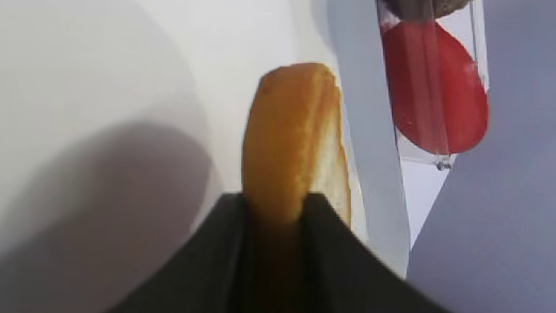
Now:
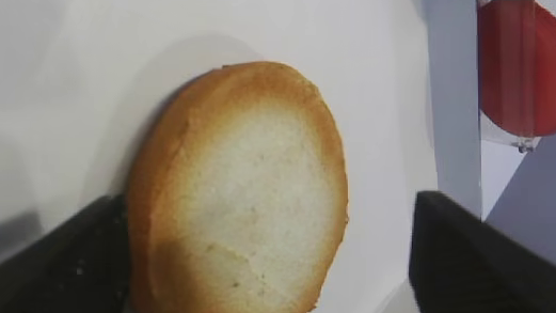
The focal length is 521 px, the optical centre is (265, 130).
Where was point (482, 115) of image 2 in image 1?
[399, 136]
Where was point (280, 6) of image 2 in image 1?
[169, 50]
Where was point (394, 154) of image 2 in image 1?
hidden
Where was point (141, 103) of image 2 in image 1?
[5, 172]
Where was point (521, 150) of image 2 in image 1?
[439, 167]
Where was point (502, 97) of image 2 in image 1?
[415, 117]
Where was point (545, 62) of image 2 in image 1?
[451, 81]
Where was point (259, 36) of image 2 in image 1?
[148, 84]
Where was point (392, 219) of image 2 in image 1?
hidden
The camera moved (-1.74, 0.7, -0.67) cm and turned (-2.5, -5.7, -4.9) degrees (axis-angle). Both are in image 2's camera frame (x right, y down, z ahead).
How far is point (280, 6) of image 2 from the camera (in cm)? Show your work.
In image 1: (169, 50)
Lens distortion: small
Without the rotation = (169, 50) rotated by (2.5, 5.7, 4.9) degrees = (229, 22)
Disparity in x = 229 - 280 = -51 px
Pixels from centre = 229 - 265 = -36 px
Depth = (focal length × move right - pixels from centre × move ahead) / disparity = (521 × (-1.74) - (-36) × (-0.67)) / (-51) = (-906.54 - 24.12) / (-51) = -930.66 / (-51) = 18.2 cm
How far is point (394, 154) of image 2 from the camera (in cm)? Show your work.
In image 1: hidden, so can't triangulate
Estimated depth ≈ 27.6 cm
